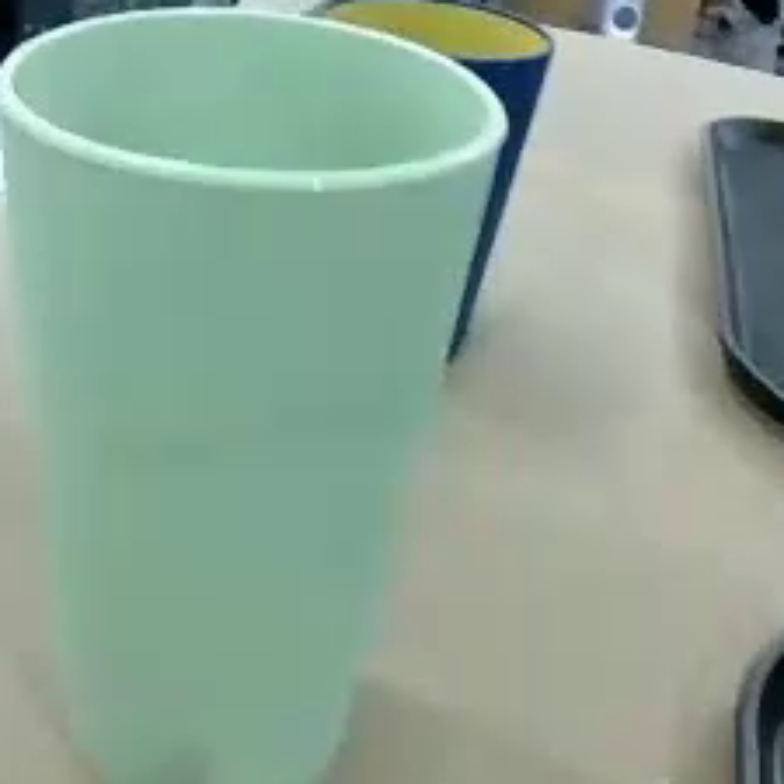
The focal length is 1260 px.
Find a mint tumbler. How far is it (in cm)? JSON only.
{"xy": [249, 412], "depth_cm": 19.9}
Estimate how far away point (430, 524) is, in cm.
37.3
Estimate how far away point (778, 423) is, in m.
0.437
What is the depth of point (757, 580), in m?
0.363
